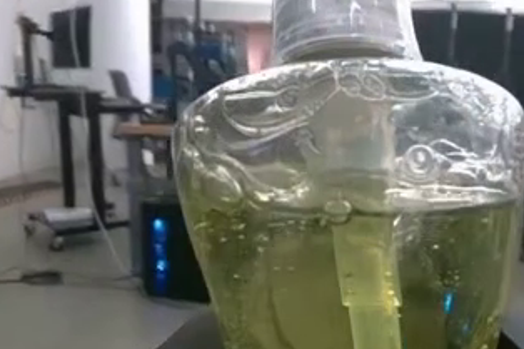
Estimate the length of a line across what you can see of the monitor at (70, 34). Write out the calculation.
Actual size ≈ 32.0 cm
Edge pixels: (70, 9), (70, 67)
Apparent size = 67 − 9 = 58 px
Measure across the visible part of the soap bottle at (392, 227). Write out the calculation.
Actual size ≈ 4.7 cm
Edge pixels: (189, 227), (519, 227)
Apparent size = 519 − 189 = 330 px
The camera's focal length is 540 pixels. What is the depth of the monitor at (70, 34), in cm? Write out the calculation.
Distance from the camera = focal length × actual size / apparent size = 540 × 32.0 / 58 = 297.9 cm
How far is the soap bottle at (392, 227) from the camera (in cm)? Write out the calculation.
Distance from the camera = focal length × actual size / apparent size = 540 × 4.7 / 330 = 7.7 cm
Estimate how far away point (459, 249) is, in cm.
7.3
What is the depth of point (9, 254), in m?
3.267
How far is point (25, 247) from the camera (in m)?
3.378
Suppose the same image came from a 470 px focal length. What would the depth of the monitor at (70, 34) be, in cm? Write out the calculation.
Distance from the camera = focal length × actual size / apparent size = 470 × 32.0 / 58 = 259.3 cm
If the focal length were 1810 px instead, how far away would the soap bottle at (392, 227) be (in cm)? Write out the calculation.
Distance from the camera = focal length × actual size / apparent size = 1810 × 4.7 / 330 = 25.8 cm
